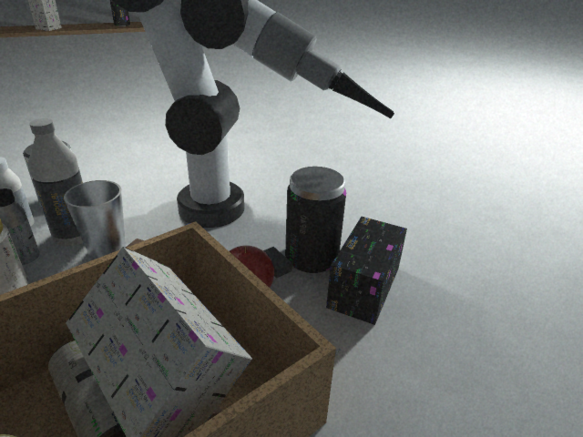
What is the depth value of the jar at <314, 218> in cm? Number only.
Answer:
61.5
How far off is the box at <365, 269> from whoever took this picture in cm? Number only.
Answer:
56.7
Given point <60, 357> and point <264, 245>, return the one closer to the camera.
Answer:
point <60, 357>
How much farther from the camera is point <446, 138> than point <272, 269> in cm? Number only.
Answer:
51.9
